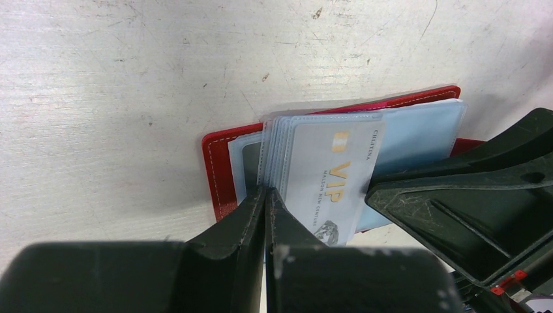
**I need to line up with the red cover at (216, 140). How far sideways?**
The side offset from the fingertips to the red cover at (216, 140) works out to 2.2 centimeters to the left.

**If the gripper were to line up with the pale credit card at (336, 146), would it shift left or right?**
To bring the tool in line with the pale credit card at (336, 146), nudge it right.

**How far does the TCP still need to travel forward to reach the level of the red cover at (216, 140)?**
In the pointing direction, the distance still to close between the jaws and the red cover at (216, 140) is 0.8 centimeters.

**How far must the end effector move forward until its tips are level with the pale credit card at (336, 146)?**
Counting only the direction the gripper points, the pale credit card at (336, 146) is ahead of the jaw tips by 1.7 centimeters.

